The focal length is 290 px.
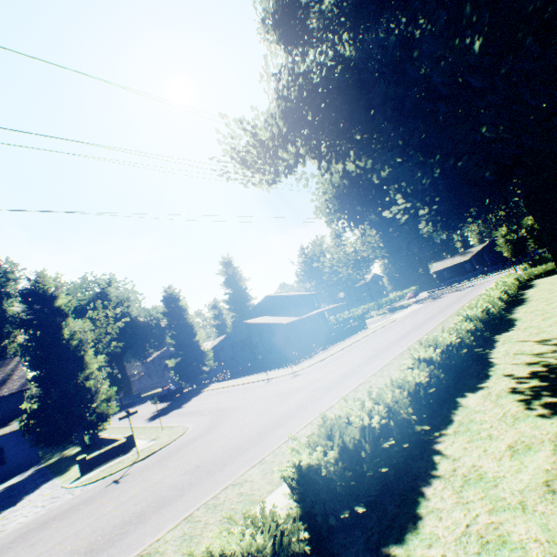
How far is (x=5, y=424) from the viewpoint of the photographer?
27.1 m

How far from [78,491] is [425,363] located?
1639 cm

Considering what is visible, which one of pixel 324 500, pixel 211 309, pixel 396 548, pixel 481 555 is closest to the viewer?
pixel 481 555

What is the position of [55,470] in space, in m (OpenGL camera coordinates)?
(-15.46, -13.33, -19.97)

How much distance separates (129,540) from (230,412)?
10.9 meters

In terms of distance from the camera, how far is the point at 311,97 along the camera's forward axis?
10161 millimetres

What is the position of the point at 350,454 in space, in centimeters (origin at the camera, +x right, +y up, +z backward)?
(158, -388, -642)

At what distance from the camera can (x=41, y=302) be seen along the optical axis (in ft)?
84.3

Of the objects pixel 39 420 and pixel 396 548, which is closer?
pixel 396 548

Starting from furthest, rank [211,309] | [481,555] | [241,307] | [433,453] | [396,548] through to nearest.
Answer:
[211,309], [241,307], [433,453], [396,548], [481,555]

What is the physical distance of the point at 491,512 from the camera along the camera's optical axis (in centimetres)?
477

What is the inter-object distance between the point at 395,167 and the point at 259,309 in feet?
147

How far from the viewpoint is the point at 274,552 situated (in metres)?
4.69

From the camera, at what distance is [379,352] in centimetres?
2098

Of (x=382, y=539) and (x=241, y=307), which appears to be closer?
(x=382, y=539)

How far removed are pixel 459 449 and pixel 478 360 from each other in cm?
679

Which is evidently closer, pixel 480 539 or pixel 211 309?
pixel 480 539

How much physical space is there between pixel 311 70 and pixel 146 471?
16857 millimetres

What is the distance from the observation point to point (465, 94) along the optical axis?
6.68 meters

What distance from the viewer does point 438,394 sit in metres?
9.75

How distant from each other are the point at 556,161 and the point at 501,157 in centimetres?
714

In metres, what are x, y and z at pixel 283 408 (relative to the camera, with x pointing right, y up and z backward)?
(0.26, -6.81, -15.28)

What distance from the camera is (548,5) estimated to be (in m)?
7.98
